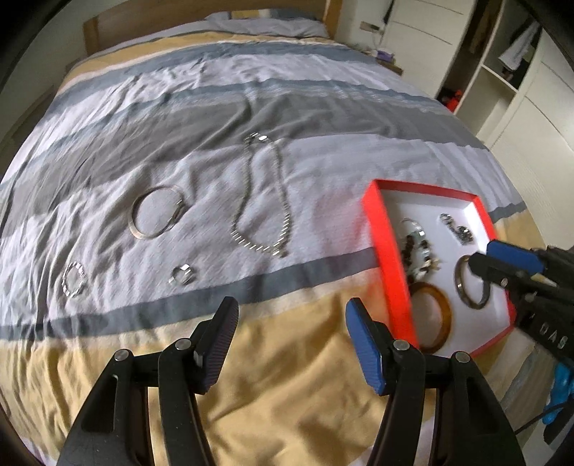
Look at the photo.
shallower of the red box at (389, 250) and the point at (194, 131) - The red box at (389, 250)
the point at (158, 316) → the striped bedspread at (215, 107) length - 34.2 cm
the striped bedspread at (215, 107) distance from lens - 31.8 cm
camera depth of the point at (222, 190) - 22.9 cm
